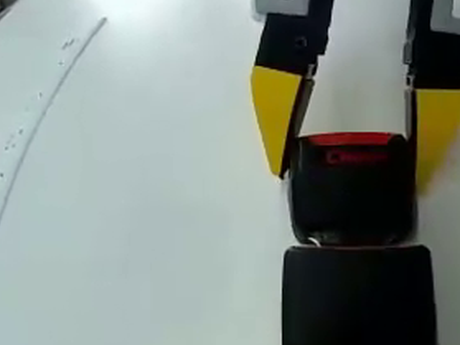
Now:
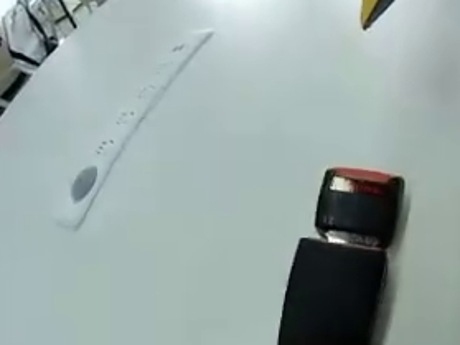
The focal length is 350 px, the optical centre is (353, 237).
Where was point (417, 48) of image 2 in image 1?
out of view
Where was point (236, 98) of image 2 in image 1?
[141, 80]
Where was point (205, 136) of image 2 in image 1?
[107, 136]
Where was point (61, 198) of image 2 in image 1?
out of view
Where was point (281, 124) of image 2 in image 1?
[204, 98]
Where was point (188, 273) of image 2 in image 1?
[120, 337]
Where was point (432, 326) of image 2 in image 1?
out of view
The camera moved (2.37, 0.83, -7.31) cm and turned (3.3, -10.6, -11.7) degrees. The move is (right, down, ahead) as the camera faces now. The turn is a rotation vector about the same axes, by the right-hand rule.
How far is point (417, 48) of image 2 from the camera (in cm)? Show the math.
In image 1: out of view, so can't triangulate
Estimated depth ≈ 30.5 cm
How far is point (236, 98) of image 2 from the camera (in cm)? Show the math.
In image 1: (141, 80)
Lens distortion: too large to triangulate
Estimated depth ≈ 28.9 cm
